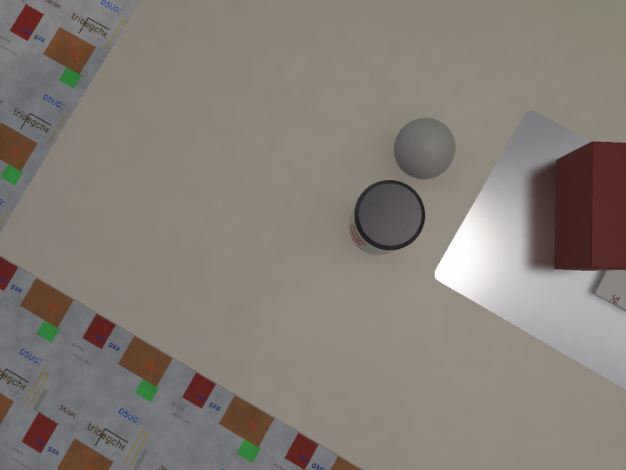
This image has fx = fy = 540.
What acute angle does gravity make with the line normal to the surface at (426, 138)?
Approximately 8°.
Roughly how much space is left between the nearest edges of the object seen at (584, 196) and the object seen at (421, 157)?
Approximately 0.123 metres.
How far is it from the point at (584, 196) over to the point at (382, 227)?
Approximately 0.218 metres.
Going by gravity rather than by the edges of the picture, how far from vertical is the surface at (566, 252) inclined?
Approximately 0°.
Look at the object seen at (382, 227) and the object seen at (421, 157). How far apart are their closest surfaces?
Approximately 0.029 metres.
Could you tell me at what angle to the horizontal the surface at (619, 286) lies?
Approximately 0°.
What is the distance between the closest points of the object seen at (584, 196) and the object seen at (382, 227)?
Approximately 0.167 metres.
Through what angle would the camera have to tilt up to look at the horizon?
Approximately 85°.
